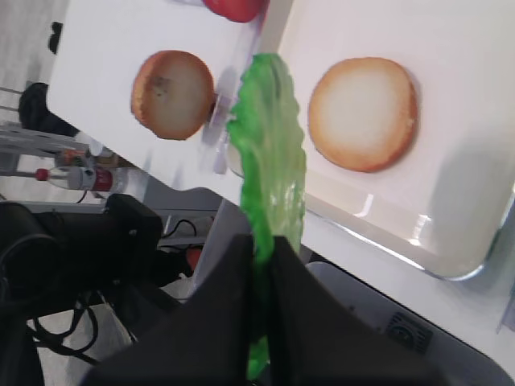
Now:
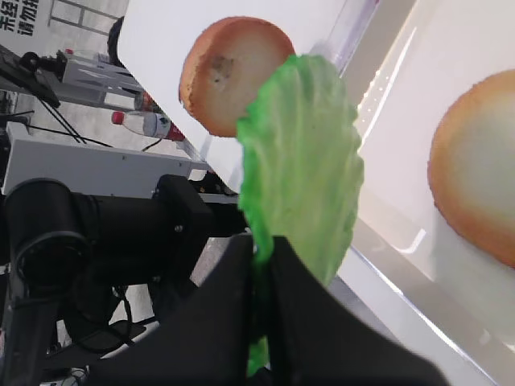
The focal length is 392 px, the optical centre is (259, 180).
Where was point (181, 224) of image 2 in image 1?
[134, 228]
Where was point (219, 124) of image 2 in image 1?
[165, 128]
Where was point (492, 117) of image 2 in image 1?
[336, 89]
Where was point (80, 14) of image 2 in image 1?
out of view
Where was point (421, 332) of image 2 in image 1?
[325, 238]
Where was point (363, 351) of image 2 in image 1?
on the gripper
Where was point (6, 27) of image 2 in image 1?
out of view
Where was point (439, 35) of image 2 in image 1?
[302, 51]
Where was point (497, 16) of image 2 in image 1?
[331, 34]
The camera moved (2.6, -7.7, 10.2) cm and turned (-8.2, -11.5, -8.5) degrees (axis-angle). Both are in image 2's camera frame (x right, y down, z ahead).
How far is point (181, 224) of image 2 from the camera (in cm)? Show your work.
In image 1: (134, 228)
Lens distortion: small
Corrected for the turn = (134, 228) rotated by (8.2, 11.5, 8.5) degrees = (215, 158)
Parallax in y = 158 - 224 = -66 px
Pixels from centre = 158 - 180 = -22 px
Depth = (focal length · move down - pixels from centre · move ahead) / parallax = (392 · (-7.7) - (-22) · 10.2) / (-66) = (-3018.4 - (-224.4)) / (-66) = -2794 / (-66) = 42.3 cm
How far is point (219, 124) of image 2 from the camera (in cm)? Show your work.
In image 1: (165, 128)
Lens distortion: small
Corrected for the turn = (165, 128) rotated by (8.2, 11.5, 8.5) degrees = (256, 64)
Parallax in y = 64 - 124 = -60 px
Pixels from centre = 64 - 180 = -116 px
Depth = (focal length · move down - pixels from centre · move ahead) / parallax = (392 · (-7.7) - (-116) · 10.2) / (-60) = (-3018.4 - (-1183.2)) / (-60) = -1835.2 / (-60) = 30.6 cm
